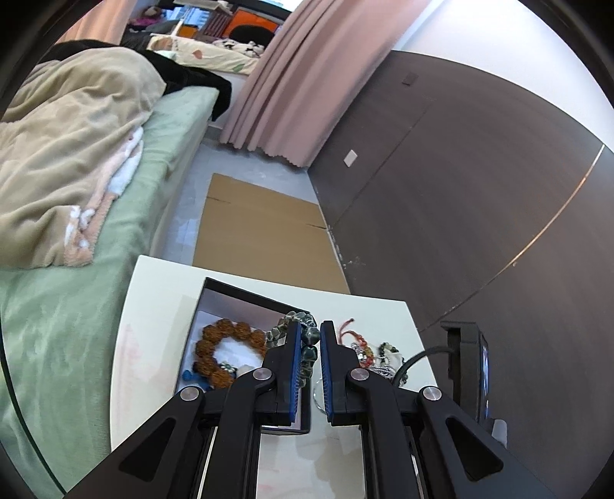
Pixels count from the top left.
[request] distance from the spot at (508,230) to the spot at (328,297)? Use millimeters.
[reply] I get 602 mm.
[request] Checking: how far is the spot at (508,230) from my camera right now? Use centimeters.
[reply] About 50.4 cm.
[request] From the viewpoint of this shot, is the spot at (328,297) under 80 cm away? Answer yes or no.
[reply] Yes.
